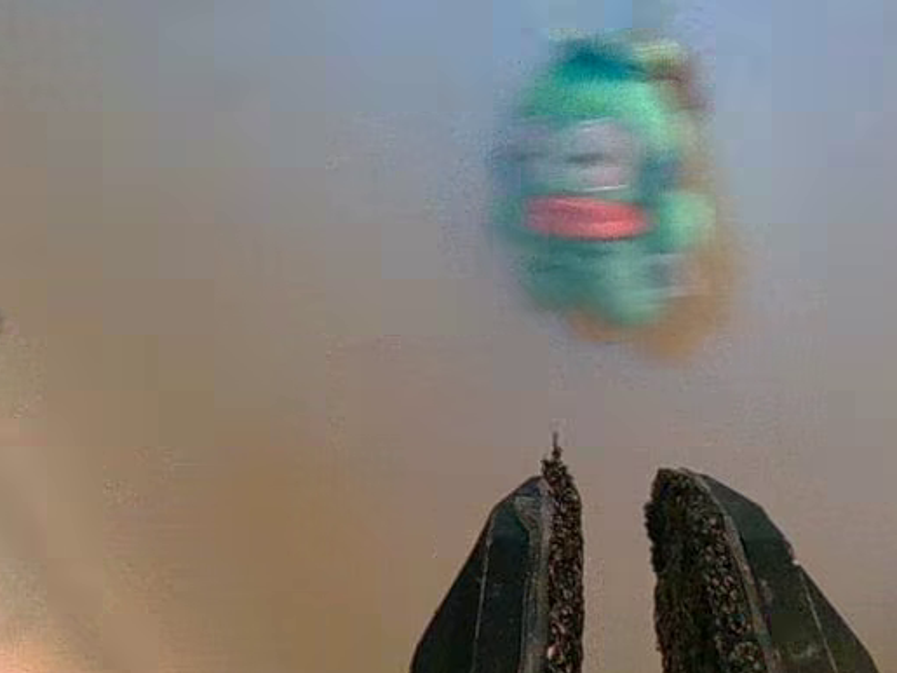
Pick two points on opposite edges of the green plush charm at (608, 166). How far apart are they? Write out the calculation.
Physical span ≈ 9.3 cm
Edge pixels: (598, 318), (617, 40)
Apparent span = √((617 - 598)² + (318 - 40)²) = 279 px
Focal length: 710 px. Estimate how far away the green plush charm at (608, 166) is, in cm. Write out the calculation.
Distance = focal length · physical span / apparent span = 710 · 9.3 / 279 = 23.7 cm
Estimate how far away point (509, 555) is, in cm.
8.5
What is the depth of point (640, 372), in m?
0.272
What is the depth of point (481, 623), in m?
0.077
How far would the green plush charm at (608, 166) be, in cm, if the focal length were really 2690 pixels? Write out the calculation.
Distance = focal length · physical span / apparent span = 2690 · 9.3 / 279 = 89.7 cm
